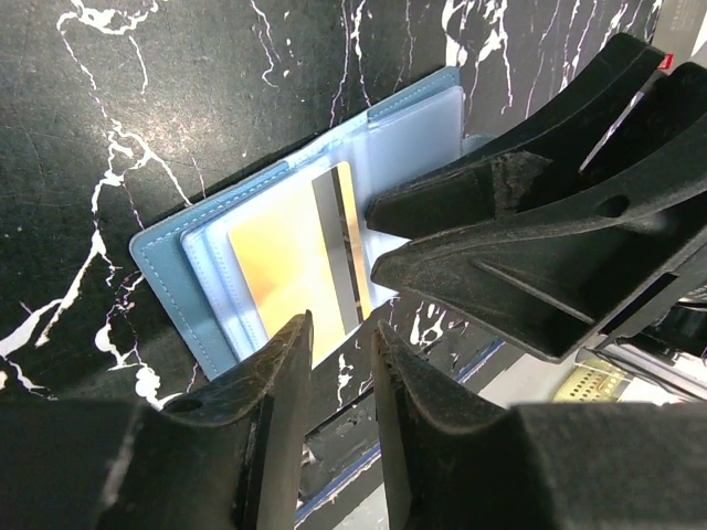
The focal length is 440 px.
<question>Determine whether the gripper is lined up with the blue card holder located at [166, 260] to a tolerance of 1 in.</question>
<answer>No.</answer>
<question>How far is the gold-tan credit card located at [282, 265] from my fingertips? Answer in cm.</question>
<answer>3.2 cm.</answer>
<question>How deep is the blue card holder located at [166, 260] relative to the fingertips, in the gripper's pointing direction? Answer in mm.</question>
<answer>6 mm.</answer>
